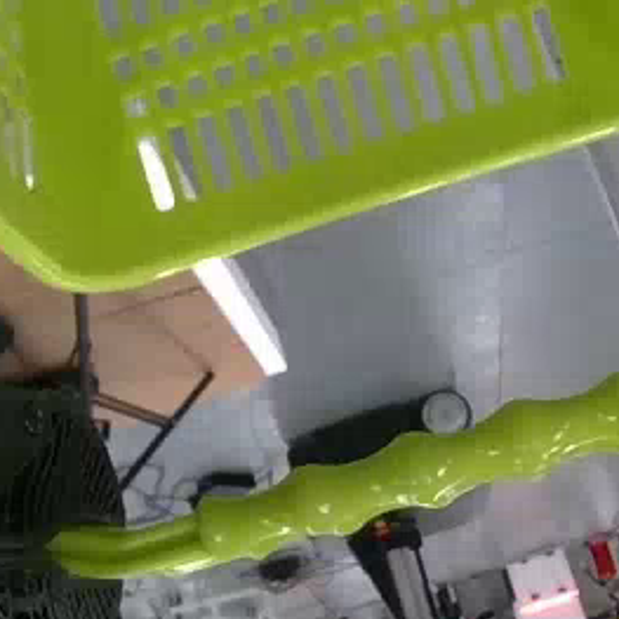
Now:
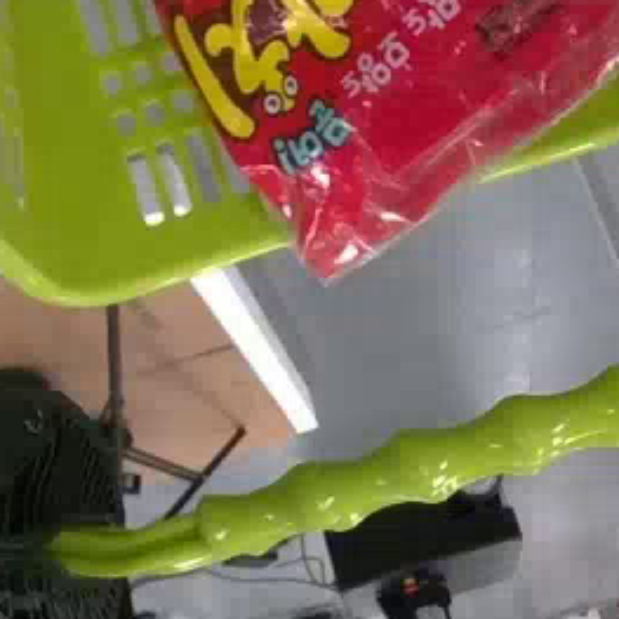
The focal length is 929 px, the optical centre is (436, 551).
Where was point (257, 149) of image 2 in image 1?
moved
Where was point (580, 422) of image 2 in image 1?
moved
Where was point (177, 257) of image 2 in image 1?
moved
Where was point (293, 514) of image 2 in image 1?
moved
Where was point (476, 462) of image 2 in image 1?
moved
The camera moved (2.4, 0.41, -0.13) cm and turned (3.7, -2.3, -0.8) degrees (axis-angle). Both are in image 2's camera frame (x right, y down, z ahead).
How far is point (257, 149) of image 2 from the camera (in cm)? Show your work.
In image 1: it moved, so can't triangulate
Depth ≈ 26.6 cm
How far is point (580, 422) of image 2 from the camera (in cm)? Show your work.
In image 1: it moved, so can't triangulate
Depth ≈ 20.7 cm
